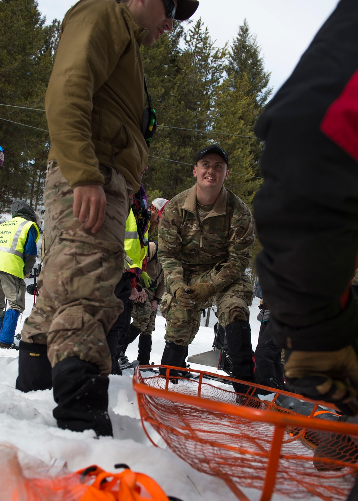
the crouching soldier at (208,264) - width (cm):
56
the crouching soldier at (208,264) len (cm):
158
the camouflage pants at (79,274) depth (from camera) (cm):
179
